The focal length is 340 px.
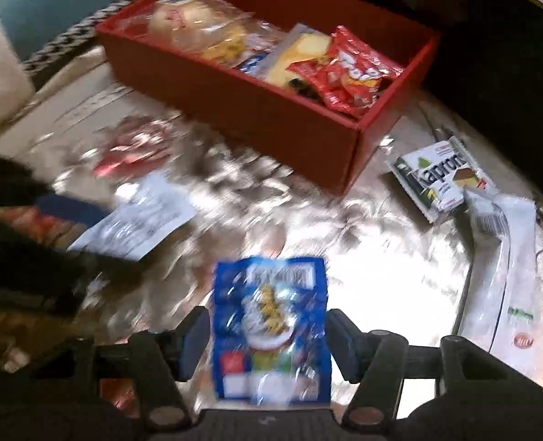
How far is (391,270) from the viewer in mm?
217

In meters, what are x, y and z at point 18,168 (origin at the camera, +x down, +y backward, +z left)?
(-0.038, -0.183, 0.173)

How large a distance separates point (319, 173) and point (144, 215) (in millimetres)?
127

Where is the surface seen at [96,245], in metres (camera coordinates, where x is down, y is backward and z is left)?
(0.016, -0.214, 0.122)

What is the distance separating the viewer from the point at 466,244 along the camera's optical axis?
8.82 inches

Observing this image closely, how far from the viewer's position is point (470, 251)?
0.724 feet

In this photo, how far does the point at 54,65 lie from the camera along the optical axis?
317 mm

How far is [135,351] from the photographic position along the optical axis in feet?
0.257

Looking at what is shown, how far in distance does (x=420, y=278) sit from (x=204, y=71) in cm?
21.2

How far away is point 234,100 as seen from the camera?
236mm

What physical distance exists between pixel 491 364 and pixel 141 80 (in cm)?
34.0

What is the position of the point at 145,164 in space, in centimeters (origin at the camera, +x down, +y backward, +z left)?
(-4.7, -26.8, 10.4)

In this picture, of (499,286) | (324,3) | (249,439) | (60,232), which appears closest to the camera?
(249,439)

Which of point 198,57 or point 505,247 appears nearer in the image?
point 505,247

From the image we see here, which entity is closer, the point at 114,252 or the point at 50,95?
the point at 114,252

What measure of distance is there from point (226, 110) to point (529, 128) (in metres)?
0.269

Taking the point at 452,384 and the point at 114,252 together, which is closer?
the point at 452,384

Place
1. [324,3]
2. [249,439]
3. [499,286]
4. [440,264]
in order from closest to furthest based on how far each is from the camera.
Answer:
[249,439] → [499,286] → [440,264] → [324,3]

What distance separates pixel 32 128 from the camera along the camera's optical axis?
30.7 cm

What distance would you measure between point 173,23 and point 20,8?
21.9 cm

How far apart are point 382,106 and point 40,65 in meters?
0.377

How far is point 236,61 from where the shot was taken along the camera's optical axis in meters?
0.309

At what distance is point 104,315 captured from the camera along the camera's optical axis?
206mm
